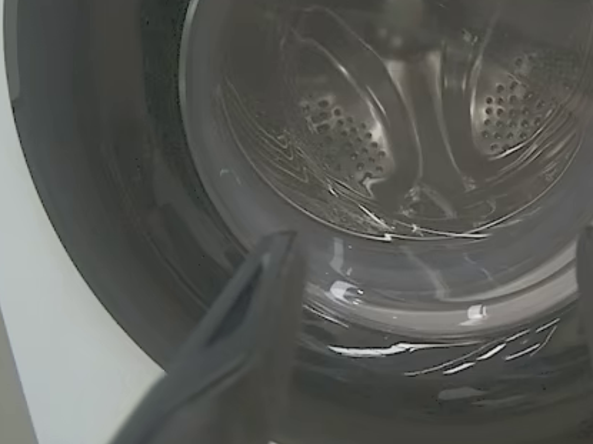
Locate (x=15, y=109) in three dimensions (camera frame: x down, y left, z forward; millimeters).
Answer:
(-68, 164, 445)

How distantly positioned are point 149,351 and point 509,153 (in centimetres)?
27.9

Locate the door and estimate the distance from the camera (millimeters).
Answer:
(96, 66), 431 millimeters

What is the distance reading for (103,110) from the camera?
17.54 inches

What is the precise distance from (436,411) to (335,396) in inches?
2.78

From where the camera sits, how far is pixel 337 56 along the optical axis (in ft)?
1.528

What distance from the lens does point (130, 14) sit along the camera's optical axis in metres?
0.421

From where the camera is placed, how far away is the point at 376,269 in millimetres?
521

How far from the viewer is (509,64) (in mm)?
444

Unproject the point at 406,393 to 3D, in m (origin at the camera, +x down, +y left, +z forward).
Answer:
(0.119, -0.077, 0.496)

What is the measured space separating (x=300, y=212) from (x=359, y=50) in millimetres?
127

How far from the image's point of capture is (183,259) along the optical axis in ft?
1.594

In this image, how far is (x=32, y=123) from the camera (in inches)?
17.40

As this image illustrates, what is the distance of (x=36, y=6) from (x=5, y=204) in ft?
0.507

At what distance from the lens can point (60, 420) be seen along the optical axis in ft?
1.952
